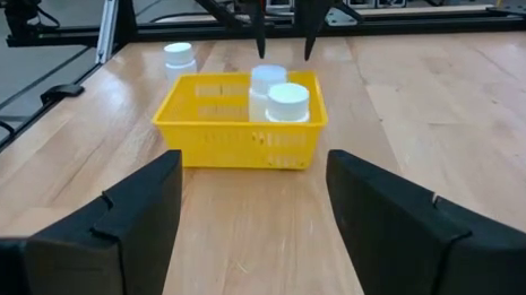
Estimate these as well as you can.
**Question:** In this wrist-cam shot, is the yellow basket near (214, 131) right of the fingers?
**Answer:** no

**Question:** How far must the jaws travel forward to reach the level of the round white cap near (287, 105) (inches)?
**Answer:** 7.9

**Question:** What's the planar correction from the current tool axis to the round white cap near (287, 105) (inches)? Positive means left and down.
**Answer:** (-1.9, 2.3)

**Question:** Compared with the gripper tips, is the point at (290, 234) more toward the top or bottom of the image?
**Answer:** bottom

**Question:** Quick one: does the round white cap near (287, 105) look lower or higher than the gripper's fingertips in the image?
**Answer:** higher

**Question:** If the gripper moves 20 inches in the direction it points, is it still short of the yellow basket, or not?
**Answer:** no

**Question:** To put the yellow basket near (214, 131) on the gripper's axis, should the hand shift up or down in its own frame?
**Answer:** down

